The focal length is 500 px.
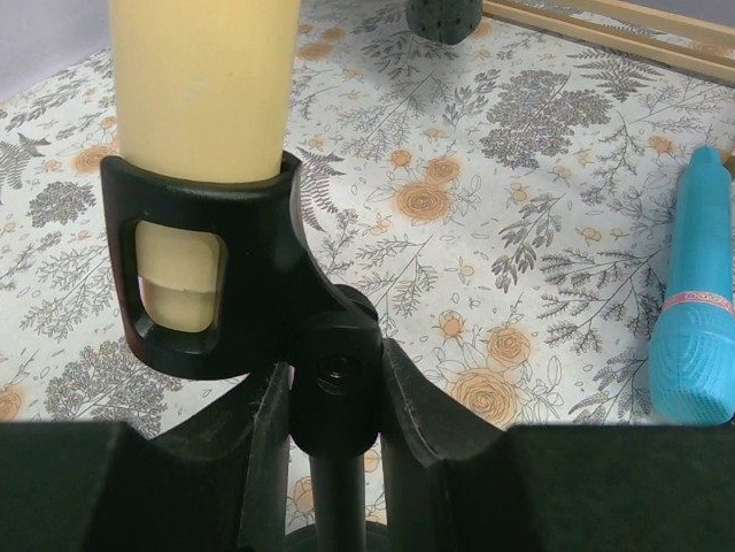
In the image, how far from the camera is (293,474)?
27.8 centimetres

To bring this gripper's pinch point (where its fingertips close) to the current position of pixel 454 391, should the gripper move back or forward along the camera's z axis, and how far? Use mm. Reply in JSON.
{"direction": "forward", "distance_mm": 154}

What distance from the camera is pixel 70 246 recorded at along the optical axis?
1.283 ft

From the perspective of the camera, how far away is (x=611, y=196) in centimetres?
39.5

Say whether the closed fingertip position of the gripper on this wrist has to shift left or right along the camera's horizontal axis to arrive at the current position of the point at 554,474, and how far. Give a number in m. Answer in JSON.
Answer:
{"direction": "right", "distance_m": 0.021}

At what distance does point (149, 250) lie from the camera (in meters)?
0.092

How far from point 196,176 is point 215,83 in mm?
16

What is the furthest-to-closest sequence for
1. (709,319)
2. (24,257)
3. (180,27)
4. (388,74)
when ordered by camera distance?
1. (388,74)
2. (24,257)
3. (709,319)
4. (180,27)

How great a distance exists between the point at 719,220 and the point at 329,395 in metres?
0.334

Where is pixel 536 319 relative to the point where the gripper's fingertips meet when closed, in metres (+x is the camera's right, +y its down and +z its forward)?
(0.120, 0.008, 0.182)

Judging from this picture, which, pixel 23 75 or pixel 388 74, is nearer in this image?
pixel 388 74

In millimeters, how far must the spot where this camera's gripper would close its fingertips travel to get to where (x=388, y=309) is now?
193

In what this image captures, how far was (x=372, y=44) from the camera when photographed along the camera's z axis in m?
0.554

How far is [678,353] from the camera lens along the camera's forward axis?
0.270m

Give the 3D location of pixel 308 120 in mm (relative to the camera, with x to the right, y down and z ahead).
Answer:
(-58, -150, 476)

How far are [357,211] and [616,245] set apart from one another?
0.194m

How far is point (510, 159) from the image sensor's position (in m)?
0.427

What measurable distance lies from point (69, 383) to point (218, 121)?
0.307 m

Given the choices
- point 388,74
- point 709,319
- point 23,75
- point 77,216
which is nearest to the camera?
point 709,319

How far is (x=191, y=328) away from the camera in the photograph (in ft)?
0.334

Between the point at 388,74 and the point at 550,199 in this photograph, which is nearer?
the point at 550,199

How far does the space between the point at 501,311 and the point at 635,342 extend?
0.084 meters

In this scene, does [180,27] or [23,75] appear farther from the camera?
[23,75]

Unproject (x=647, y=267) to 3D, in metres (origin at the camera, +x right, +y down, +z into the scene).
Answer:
(0.195, -0.006, 0.352)

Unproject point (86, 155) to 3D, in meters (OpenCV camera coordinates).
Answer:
(-0.270, -0.115, 0.462)

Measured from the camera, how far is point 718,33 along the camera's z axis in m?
0.450
